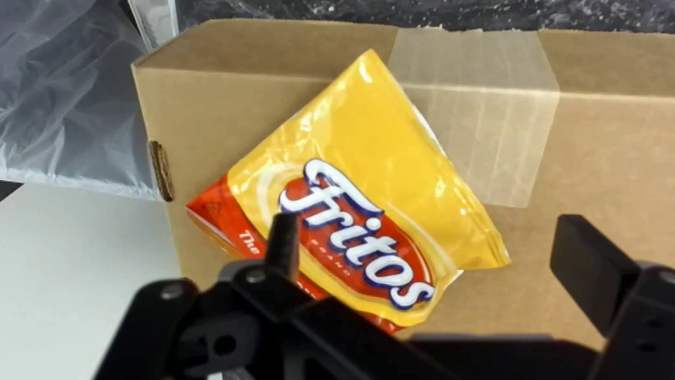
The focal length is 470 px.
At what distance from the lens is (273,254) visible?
129 millimetres

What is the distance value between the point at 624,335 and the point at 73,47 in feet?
2.644

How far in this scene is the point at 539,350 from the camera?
0.094 meters

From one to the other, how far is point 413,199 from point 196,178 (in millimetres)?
125

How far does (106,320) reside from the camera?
2.372 feet

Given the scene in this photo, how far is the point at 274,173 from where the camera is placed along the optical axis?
9.03 inches

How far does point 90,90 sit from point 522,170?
0.650m

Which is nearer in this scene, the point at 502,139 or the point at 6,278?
the point at 502,139

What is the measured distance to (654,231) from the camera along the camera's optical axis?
22.6 cm

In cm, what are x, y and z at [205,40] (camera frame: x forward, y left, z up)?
(26.6, 7.5, 8.4)

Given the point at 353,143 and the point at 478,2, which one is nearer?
the point at 353,143

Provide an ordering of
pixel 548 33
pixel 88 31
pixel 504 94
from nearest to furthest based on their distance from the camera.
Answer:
pixel 504 94 < pixel 548 33 < pixel 88 31

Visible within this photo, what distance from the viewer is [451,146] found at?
222 millimetres

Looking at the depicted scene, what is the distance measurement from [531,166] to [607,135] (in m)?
0.033

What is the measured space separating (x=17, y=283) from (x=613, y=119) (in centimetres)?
88.8

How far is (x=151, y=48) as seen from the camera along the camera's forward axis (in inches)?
33.24

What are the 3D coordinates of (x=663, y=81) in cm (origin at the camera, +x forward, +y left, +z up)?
(20.8, -14.3, 4.8)

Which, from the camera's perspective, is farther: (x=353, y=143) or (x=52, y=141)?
(x=52, y=141)

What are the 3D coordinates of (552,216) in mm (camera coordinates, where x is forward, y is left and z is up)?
(231, -105, -13)

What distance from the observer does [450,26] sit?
0.276 m

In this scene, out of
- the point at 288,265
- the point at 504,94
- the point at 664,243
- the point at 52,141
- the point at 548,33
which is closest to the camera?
the point at 288,265

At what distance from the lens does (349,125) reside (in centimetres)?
21.2

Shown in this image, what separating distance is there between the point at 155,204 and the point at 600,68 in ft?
2.959
